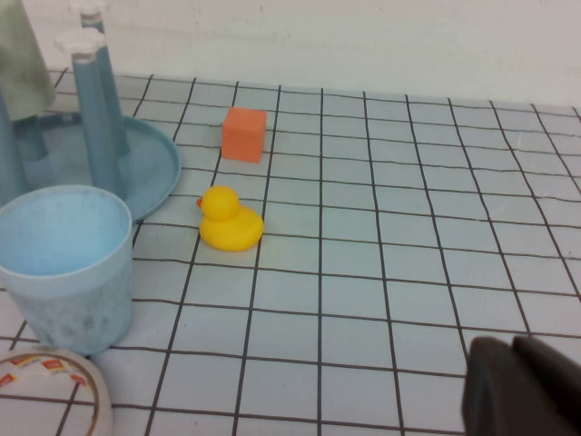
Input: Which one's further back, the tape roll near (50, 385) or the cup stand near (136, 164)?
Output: cup stand
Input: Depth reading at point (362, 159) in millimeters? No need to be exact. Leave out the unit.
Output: 488
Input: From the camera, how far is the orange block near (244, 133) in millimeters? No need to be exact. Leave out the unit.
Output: 453
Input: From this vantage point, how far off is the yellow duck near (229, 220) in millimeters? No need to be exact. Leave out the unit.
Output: 385
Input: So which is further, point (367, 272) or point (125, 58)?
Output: point (125, 58)
